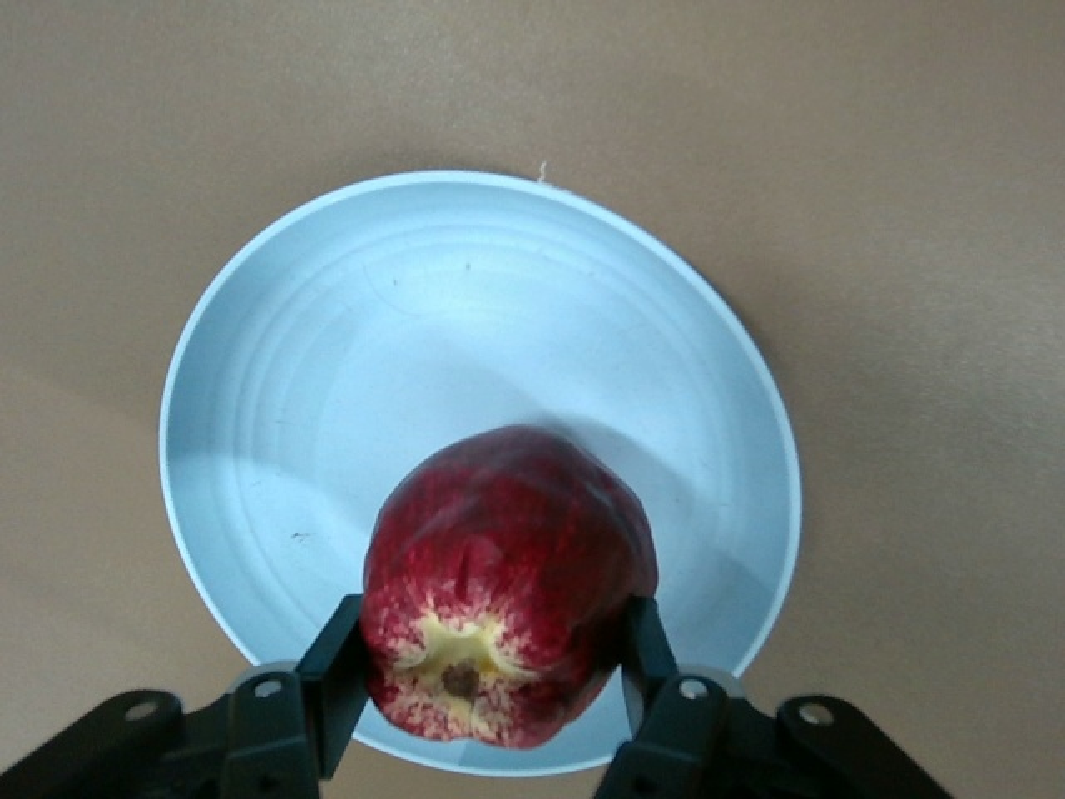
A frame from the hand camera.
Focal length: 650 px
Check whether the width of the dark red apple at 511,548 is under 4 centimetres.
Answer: No
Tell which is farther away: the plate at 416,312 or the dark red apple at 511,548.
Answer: plate
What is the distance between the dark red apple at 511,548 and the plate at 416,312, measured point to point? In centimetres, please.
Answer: 9.5
